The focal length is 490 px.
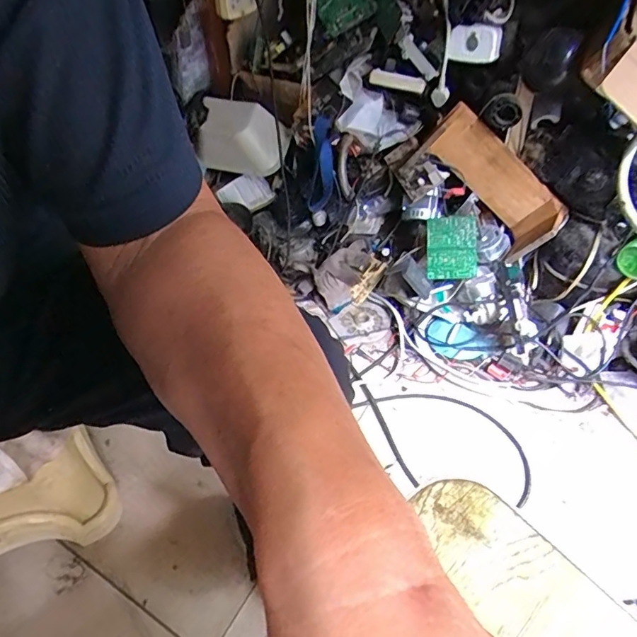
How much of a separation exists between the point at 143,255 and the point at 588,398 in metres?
0.901

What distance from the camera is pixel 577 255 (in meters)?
0.924

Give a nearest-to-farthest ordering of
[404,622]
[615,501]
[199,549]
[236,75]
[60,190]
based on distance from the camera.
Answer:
[404,622] < [60,190] < [199,549] < [615,501] < [236,75]

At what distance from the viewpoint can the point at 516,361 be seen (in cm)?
94.5

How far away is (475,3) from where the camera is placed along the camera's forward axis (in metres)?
0.814

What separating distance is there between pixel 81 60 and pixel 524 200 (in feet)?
3.054

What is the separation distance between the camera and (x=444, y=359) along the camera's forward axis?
0.950 meters

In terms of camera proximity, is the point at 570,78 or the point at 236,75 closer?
the point at 570,78

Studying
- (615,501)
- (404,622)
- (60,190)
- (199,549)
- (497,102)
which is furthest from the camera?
(497,102)

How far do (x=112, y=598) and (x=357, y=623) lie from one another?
725mm

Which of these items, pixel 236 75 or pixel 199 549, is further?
pixel 236 75

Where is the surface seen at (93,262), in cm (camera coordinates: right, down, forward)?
(-13.1, -3.3, 28.7)

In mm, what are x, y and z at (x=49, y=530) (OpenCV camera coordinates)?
(-364, 286, 665)

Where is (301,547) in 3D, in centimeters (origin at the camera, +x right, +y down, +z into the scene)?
(-0.4, 5.6, 12.1)

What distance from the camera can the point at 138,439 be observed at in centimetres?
84.9

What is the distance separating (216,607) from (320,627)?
676 mm

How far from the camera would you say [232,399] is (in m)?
0.177

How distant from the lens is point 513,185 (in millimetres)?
982

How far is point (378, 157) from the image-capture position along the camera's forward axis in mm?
1073

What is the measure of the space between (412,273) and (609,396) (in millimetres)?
440

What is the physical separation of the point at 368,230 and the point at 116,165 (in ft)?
2.980

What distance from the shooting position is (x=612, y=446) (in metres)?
0.865

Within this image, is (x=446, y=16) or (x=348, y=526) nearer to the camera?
(x=348, y=526)
